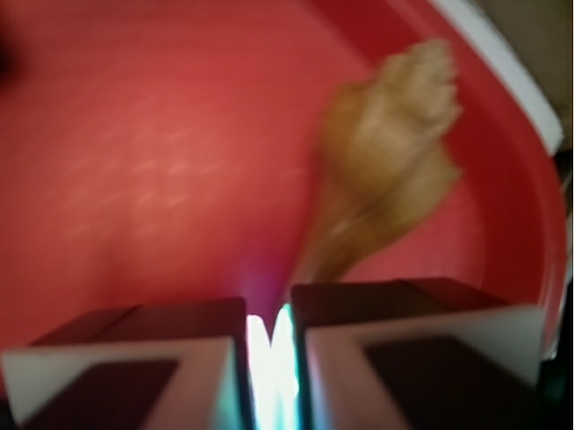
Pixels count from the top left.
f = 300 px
[request] depth from camera for the spot at (x=456, y=55)
[cm]
[reply] It's about 6.8 centimetres away.
[request] What's the distance from my viewpoint to the spot at (x=306, y=106), in cm?
[reply] It's 8.3 centimetres away.
[request] From where this photo was taken, how far away is the spot at (x=124, y=66), in cm?
[reply] 7.5 centimetres or so.
[request] Give me the range from the camera to the spot at (x=45, y=188). [cm]
[reply] About 7.2 centimetres.
[request] Give me the depth of the spot at (x=31, y=295). [cm]
[reply] About 7.1 centimetres from the camera.
